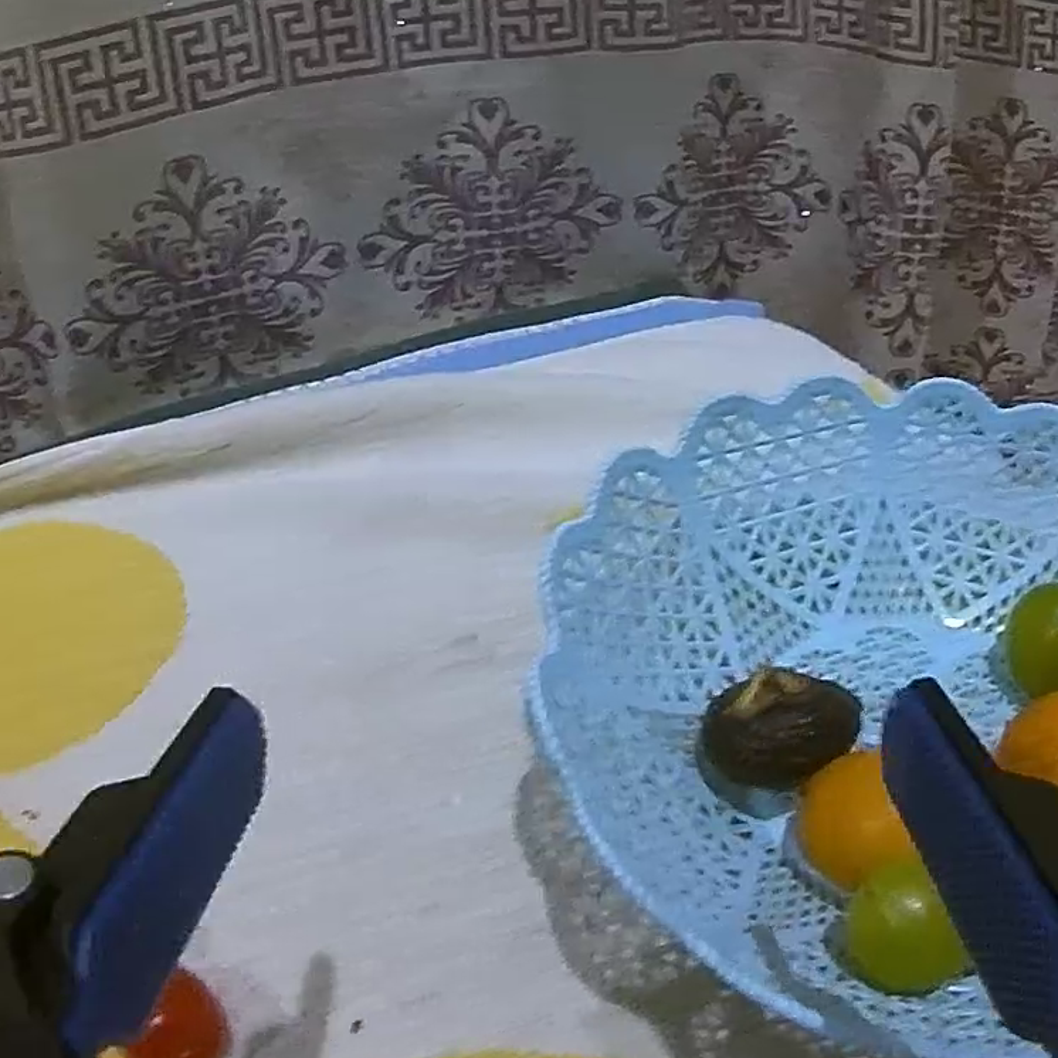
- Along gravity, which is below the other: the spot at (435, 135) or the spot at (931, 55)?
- the spot at (435, 135)
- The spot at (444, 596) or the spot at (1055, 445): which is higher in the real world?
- the spot at (1055, 445)
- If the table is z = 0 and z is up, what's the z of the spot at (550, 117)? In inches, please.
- 3.1 inches
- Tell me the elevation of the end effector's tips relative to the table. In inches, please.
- 3.6 inches
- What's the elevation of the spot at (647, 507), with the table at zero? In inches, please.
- 1.6 inches
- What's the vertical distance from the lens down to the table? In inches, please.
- 7.7 inches
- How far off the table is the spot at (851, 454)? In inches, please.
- 1.1 inches
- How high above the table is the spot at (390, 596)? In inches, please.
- 0.0 inches
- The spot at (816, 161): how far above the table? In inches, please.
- 1.2 inches
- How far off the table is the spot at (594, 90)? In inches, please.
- 3.6 inches
